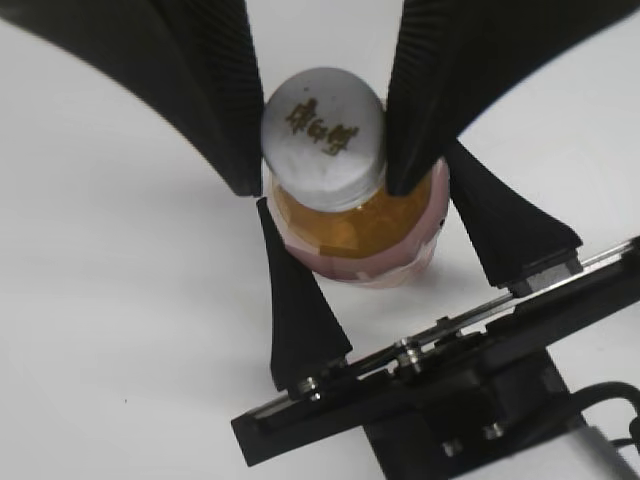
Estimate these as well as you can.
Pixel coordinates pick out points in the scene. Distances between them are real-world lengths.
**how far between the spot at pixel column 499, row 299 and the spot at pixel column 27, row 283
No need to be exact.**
0.33 metres

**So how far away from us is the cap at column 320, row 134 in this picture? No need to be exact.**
0.11 metres

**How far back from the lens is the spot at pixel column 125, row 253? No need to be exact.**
0.35 metres

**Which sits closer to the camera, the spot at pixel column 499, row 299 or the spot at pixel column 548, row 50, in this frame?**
the spot at pixel column 548, row 50

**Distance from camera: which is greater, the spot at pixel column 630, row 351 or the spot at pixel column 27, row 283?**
the spot at pixel column 27, row 283

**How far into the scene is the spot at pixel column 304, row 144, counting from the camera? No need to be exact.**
0.11 metres

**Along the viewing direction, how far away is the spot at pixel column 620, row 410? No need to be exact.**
0.30 metres

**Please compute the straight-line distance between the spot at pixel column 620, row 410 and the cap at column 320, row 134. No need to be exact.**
0.29 metres

